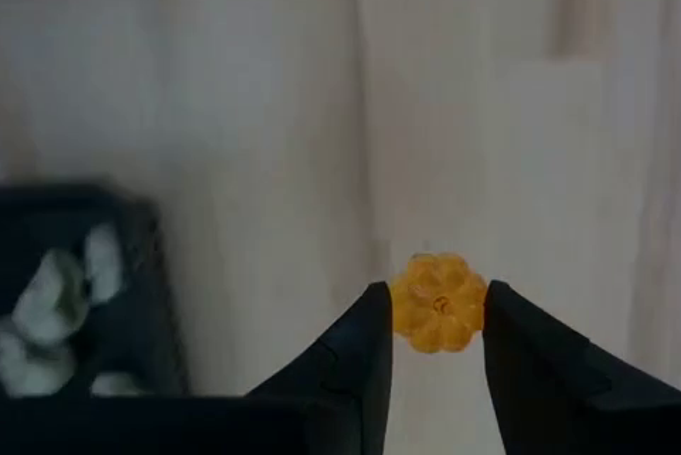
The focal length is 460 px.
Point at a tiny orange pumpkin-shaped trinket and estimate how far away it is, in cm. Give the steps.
Pixel: (439, 288)
Edges: (438, 255), (438, 350)
Size in pixels = 350 - 255 = 95 px
Real size ≈ 2.3 cm
Depth = focal length × real size / size in pixels = 460 × 2.3 / 95 = 11.1 cm
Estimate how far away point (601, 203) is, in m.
0.193
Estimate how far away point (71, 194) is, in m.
0.162
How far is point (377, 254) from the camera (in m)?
0.192
